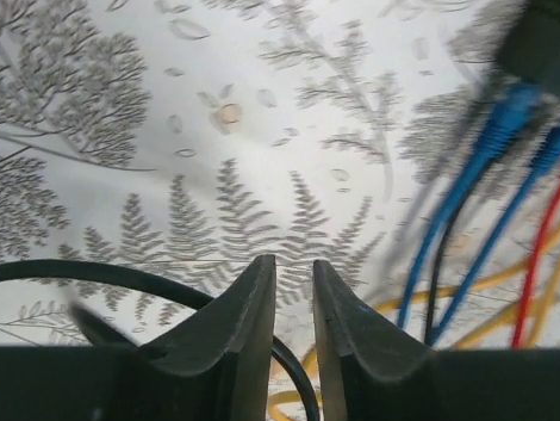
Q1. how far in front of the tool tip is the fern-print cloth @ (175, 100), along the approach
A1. 4.6 centimeters

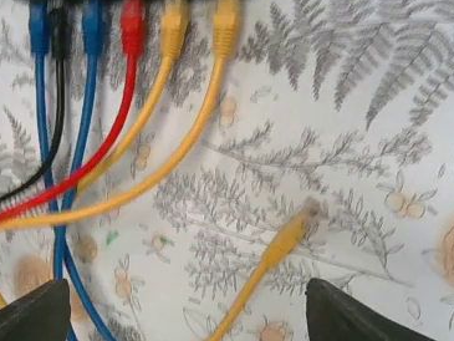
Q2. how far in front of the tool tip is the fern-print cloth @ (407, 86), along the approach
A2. 12.4 centimeters

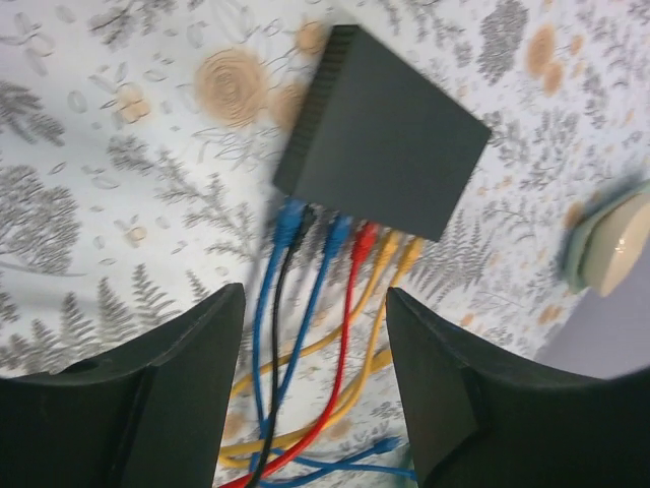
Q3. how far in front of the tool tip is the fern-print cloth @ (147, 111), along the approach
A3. 9.3 centimeters

